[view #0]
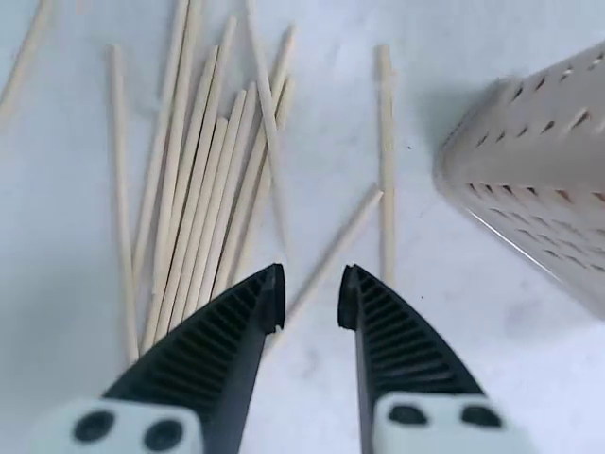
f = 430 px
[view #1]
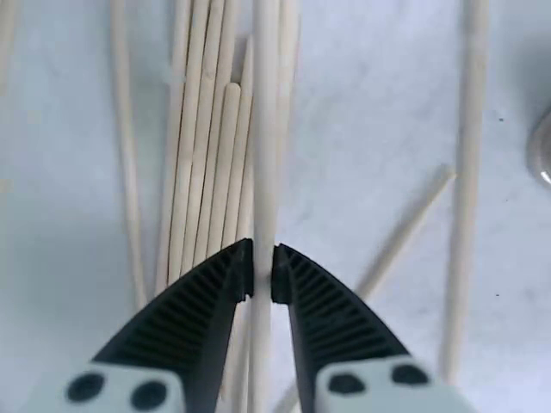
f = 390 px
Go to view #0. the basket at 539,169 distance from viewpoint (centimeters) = 13.9
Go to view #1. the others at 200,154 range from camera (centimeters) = 16.2
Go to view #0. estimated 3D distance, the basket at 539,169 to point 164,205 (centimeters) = 16.5
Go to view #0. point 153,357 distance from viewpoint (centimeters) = 9.3
